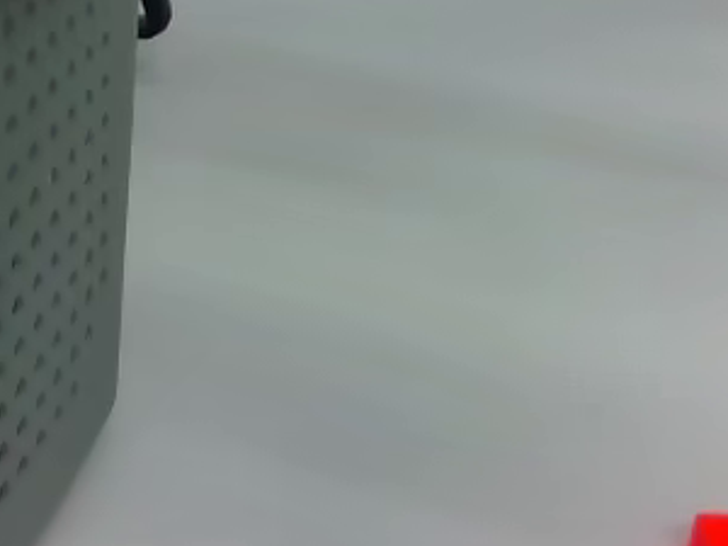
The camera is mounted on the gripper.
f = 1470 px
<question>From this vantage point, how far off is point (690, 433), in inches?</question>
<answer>Roughly 16.5 inches.</answer>
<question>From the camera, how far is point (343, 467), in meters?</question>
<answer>Roughly 0.388 meters.</answer>
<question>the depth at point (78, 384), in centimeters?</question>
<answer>Roughly 34.7 centimeters.</answer>
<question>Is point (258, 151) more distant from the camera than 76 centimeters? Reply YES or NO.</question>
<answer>NO.</answer>
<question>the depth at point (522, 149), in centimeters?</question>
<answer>Roughly 57.3 centimeters.</answer>
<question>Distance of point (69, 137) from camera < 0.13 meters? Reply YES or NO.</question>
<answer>NO.</answer>
